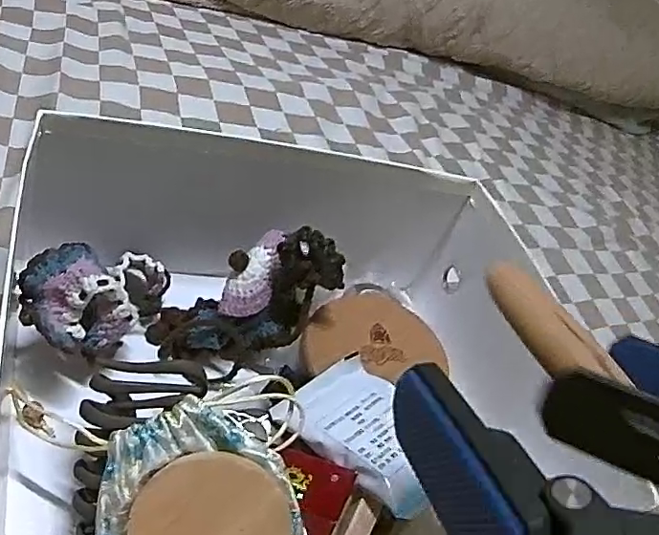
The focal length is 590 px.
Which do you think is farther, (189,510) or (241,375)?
(241,375)

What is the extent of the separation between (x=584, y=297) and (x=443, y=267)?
0.846ft

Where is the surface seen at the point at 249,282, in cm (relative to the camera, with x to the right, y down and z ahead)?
(-4.5, 0.8, 33.1)

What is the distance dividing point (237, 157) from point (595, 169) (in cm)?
77.2

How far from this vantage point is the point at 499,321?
0.392 meters

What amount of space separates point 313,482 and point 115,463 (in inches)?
3.54

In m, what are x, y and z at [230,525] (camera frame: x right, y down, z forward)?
(-0.034, 0.103, 0.215)

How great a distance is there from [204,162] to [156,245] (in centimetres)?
6.6

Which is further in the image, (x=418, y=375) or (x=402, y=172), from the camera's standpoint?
(x=402, y=172)

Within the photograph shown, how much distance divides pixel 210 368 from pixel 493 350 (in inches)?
7.54

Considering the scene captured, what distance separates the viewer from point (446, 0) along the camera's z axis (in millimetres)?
851

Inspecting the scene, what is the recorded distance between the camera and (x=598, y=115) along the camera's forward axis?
1.102m

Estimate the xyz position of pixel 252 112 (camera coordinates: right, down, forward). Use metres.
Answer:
(-0.076, -0.157, 0.579)

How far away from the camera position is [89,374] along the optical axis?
11.99 inches

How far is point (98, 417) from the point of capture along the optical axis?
0.846 ft

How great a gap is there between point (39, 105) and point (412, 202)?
12.70 inches

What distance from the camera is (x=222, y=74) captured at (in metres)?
0.614

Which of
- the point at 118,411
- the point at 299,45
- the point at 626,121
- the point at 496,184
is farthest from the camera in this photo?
the point at 626,121

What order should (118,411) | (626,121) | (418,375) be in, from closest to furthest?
(418,375), (118,411), (626,121)

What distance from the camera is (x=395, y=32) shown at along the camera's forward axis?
867 mm

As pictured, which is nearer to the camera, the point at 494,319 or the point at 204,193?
the point at 204,193

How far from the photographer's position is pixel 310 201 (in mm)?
378

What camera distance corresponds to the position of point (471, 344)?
16.30 inches
